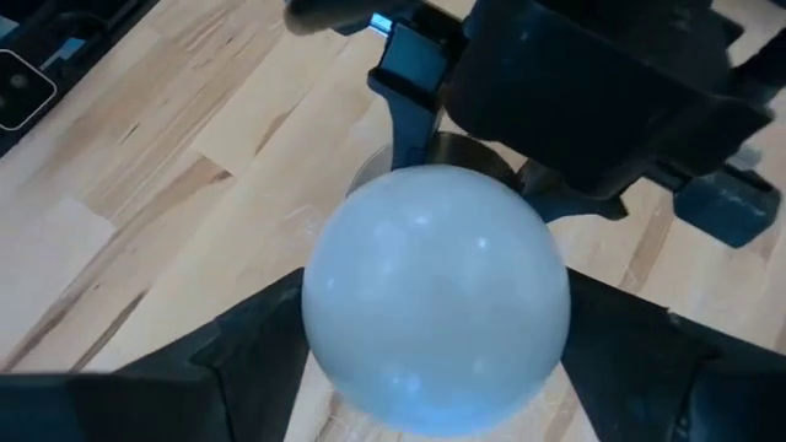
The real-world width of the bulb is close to two inches.
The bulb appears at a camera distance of three inches.
